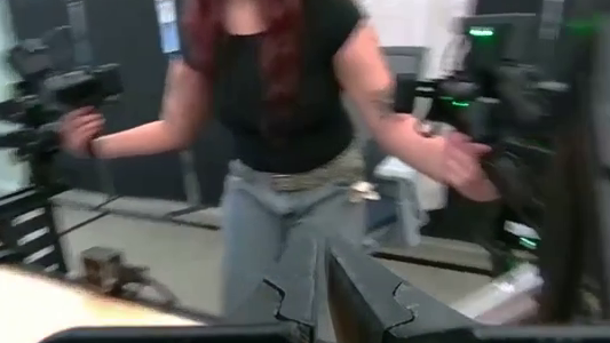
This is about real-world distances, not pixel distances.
Question: Distance between the point at [599, 232] and the point at [190, 204] please
Answer: roughly 302 centimetres

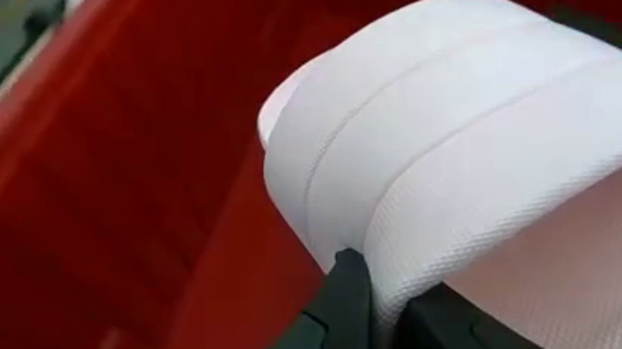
Question: Distance between the point at [79, 313] and the point at [375, 51] please
Answer: roughly 25 centimetres

